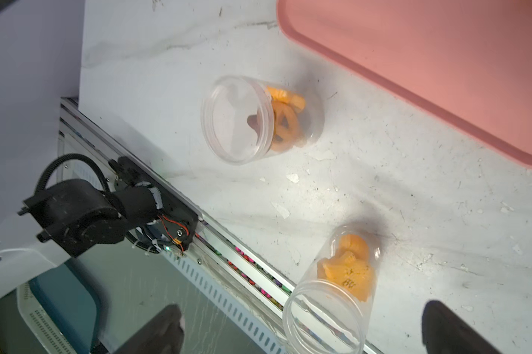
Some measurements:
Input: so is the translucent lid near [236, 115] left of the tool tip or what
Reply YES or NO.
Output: YES
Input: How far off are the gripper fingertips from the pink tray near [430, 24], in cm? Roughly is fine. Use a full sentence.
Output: Measured from the fingertips, the pink tray near [430, 24] is 25cm away.
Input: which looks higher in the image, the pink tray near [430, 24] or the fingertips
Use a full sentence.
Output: The pink tray near [430, 24] is higher in the image.
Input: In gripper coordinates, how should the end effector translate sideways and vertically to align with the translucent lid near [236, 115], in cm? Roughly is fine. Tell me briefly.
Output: Go 5cm left and 4cm up.
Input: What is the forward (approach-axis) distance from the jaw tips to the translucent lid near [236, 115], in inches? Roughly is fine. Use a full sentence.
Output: Along the gripper's pointing direction, the translucent lid near [236, 115] lies ahead of the fingertips by 5in.
